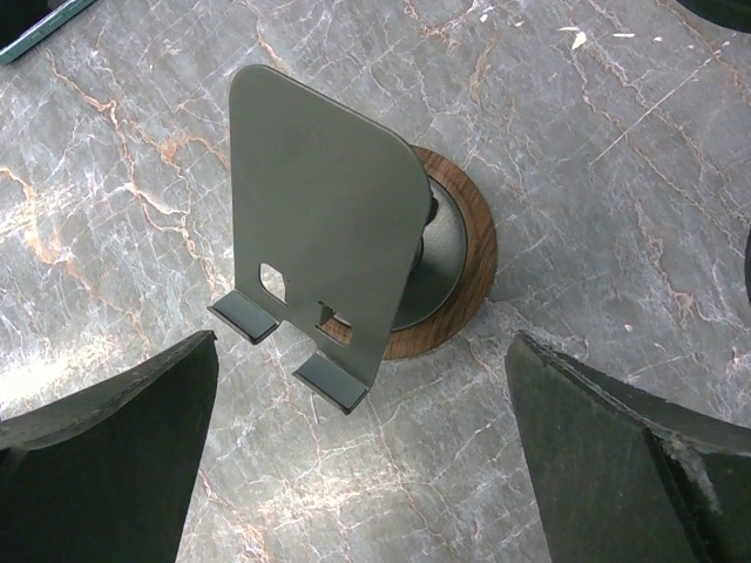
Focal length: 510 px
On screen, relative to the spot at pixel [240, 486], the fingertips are higher.
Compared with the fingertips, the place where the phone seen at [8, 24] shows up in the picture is higher.
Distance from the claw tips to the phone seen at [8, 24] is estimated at 0.290 meters.
